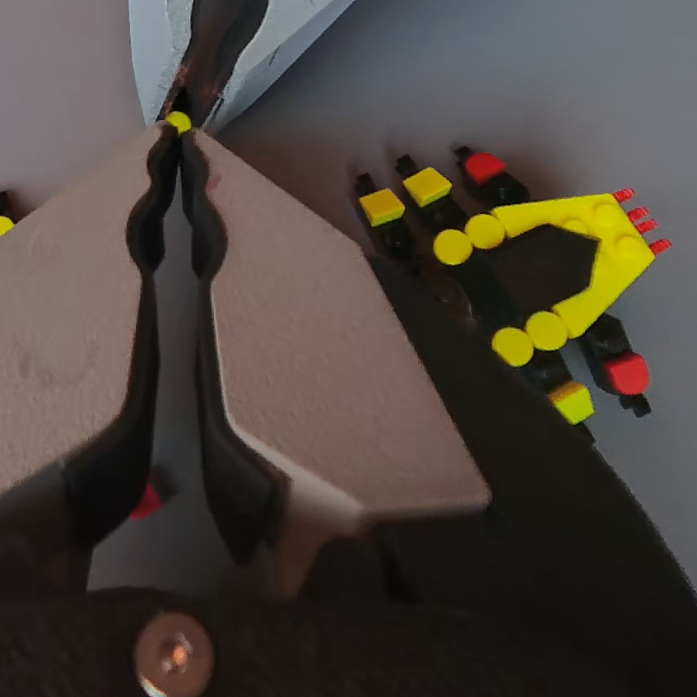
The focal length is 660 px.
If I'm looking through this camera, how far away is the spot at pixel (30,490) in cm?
6.5 cm
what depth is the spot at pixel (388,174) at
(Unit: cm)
18.0 cm
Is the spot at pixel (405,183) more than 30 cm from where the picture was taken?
nope
